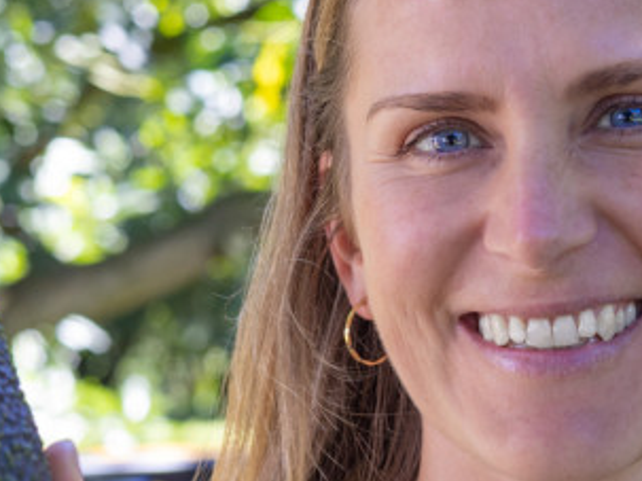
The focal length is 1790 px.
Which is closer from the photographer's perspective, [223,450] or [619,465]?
[619,465]

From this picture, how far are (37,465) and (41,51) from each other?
507 centimetres

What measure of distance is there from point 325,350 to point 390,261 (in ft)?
1.15

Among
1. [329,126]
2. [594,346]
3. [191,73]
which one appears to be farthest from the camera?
[191,73]

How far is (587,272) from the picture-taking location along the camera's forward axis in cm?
160

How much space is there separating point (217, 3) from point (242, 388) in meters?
5.04

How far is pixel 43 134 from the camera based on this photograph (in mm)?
6369

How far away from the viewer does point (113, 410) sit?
21.5 feet

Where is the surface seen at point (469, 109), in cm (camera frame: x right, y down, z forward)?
(14, -12, 163)

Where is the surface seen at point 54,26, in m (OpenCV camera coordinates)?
(-0.89, -0.71, 6.02)

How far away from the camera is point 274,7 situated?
5310 mm

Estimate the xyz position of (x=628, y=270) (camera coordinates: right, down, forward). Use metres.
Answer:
(0.28, 0.03, 1.61)

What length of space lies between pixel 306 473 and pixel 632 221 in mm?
517

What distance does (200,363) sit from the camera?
416 inches

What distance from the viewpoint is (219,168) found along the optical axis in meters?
7.32

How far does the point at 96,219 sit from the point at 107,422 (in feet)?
3.97

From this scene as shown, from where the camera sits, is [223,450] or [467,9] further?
[223,450]

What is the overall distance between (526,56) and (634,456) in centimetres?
39

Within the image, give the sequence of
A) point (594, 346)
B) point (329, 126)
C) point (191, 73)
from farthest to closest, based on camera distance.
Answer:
point (191, 73)
point (329, 126)
point (594, 346)

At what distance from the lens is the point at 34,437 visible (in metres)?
1.34

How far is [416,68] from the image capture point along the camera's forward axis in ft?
5.45

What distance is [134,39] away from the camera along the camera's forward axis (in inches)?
258

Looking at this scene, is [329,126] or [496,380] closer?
[496,380]
